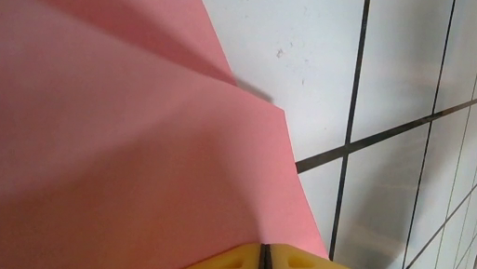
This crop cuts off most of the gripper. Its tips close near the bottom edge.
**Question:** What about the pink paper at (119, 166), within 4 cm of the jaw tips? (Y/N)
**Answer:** N

